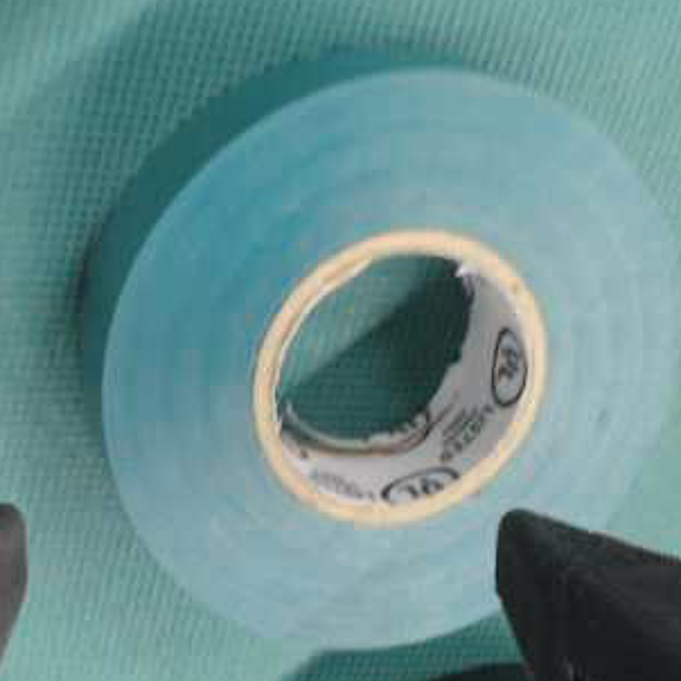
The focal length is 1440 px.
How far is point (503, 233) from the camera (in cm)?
16.6
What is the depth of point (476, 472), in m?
0.177
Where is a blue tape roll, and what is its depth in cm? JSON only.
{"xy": [343, 161], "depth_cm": 15.7}
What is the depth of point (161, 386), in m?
0.163
